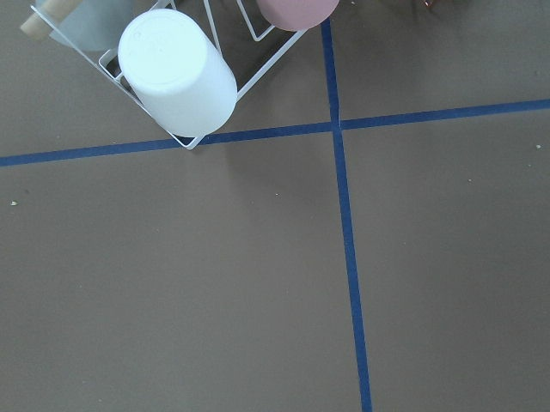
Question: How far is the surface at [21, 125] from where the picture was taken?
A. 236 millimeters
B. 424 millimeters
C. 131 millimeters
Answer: B.

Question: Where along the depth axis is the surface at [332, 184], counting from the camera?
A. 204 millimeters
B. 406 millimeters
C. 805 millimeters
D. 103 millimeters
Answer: B.

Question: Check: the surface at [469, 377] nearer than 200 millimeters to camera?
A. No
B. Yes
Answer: A.

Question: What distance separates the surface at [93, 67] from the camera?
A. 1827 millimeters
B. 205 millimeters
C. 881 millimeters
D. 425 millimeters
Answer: D.

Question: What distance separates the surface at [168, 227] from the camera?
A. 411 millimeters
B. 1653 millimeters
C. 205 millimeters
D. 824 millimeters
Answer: A.

